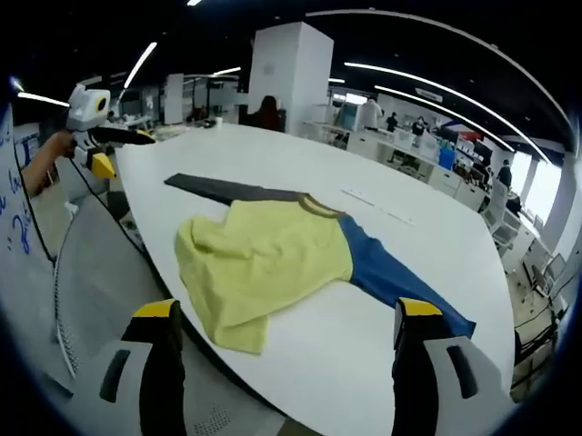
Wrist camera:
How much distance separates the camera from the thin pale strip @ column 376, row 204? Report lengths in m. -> Roughly 0.581 metres.
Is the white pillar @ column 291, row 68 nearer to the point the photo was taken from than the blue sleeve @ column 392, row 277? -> No.
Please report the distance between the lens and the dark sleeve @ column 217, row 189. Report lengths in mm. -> Roughly 542 millimetres.
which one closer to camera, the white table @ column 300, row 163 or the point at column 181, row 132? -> The white table @ column 300, row 163.
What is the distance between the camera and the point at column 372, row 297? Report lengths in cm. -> Roughly 29.4 centimetres.
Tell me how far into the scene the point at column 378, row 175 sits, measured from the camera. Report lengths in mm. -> Roughly 836 millimetres.
